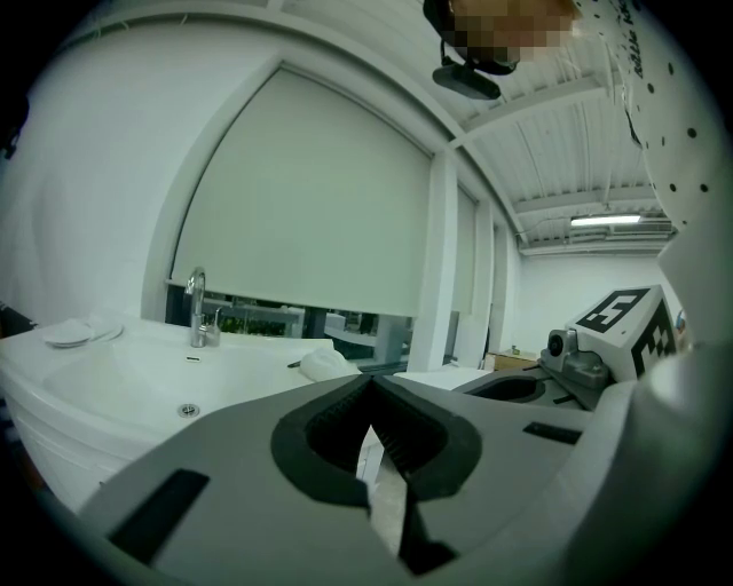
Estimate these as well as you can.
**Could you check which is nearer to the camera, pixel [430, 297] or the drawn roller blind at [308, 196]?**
The drawn roller blind at [308, 196] is the nearer one.

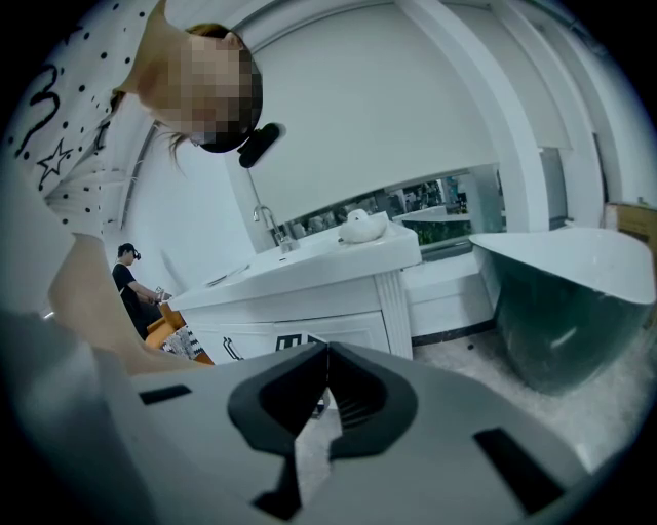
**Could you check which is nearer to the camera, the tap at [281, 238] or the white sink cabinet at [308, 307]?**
The white sink cabinet is the nearer one.

